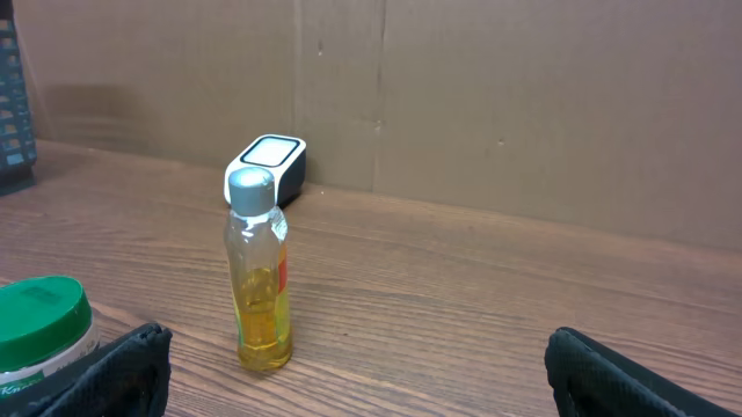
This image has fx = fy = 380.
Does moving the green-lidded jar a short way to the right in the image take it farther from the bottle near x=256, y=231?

no

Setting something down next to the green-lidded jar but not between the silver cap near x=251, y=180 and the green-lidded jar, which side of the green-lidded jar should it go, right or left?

left

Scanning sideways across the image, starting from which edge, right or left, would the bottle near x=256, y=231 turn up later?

right

